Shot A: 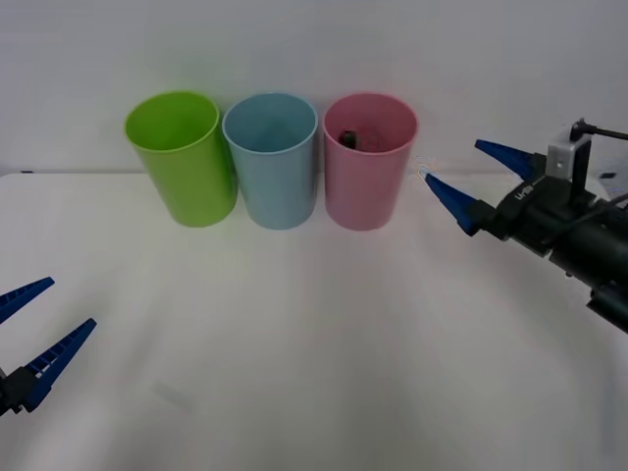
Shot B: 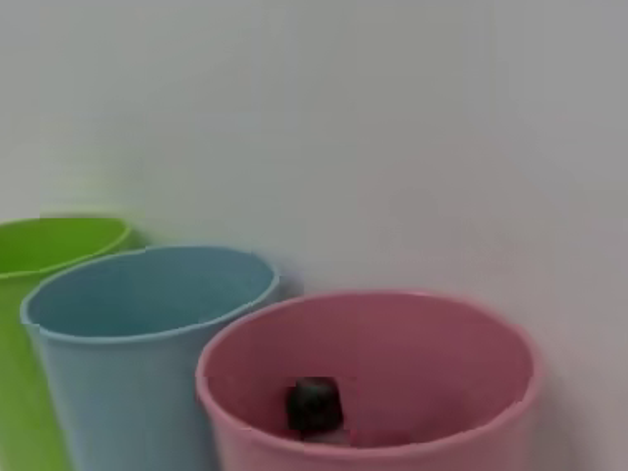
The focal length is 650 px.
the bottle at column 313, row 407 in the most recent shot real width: 33 mm
